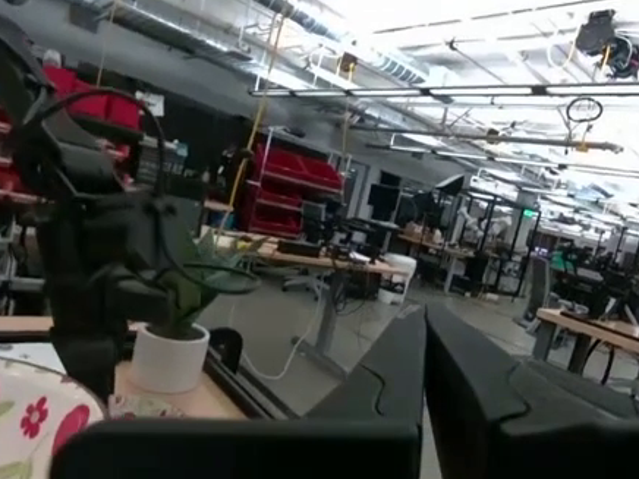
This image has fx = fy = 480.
The surface at (513, 28) is how far from the camera? Roughly is fine. Don't use digits.
Answer: Four hundred four centimetres.
The surface at (263, 41) is how far from the camera? Roughly is fine. Don't use digits.
Answer: Five hundred three centimetres.
The surface at (625, 186) is how far from the camera? Roughly is fine. Don't use digits.
Answer: Four hundred sixty centimetres.
The surface at (286, 364) is how far from the camera? Roughly is fine. Don't use digits.
Answer: Three hundred eight centimetres.
The surface at (438, 418) is how far from the camera? Roughly is fine. Don't use digits.
Answer: Eight centimetres.
The surface at (12, 375) is how far from the camera? Roughly is fine. Don't use digits.
Answer: Nineteen centimetres.
